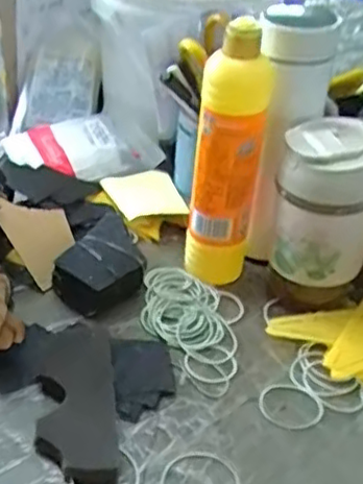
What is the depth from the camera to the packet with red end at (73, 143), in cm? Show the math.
Edges: (12, 163), (147, 136)
Real size across the view: about 16.2 cm
Size in the image = sqrt((147 - 12)^2 + (163 - 136)^2) = 138 px
Focal length: about 680 px
Depth = focal length * real size / size in the image = 680 * 16.2 / 138 = 79.8 cm
